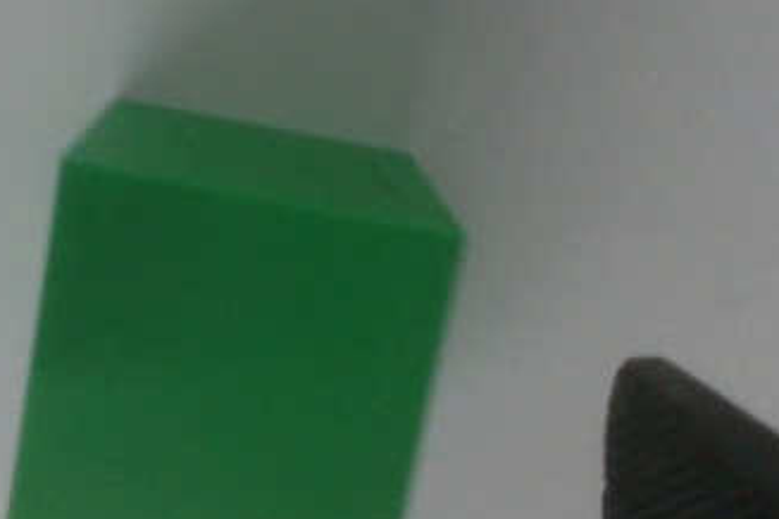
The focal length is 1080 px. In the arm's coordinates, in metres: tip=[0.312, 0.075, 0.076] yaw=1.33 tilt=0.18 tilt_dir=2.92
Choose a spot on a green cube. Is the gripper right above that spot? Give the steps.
Green cube: pixel (234, 372)
Where the gripper would land: (280, 395)
Offset right in the image ≈ -0.006 m
Offset up in the image ≈ 0.004 m
Image right, in the arm's axes = (cos(yaw), sin(yaw)) = (cos(1.33), sin(1.33)) = (0.238, 0.971)
Image up, in the arm's axes = (-sin(yaw), cos(yaw)) = (-0.971, 0.238)
Move = offset right · image right + offset up · image up = -0.006 · (0.238, 0.971) + 0.004 · (-0.971, 0.238) = (-0.005, -0.005) m
Goal = tip + move = (0.312, 0.075) + (-0.005, -0.005) = (0.307, 0.070) m
Distance to move = √((-0.005)² + (-0.005)²) = 0.007 m
Lined up (within 0.02 m)? 0.007 < 0.02, so yes
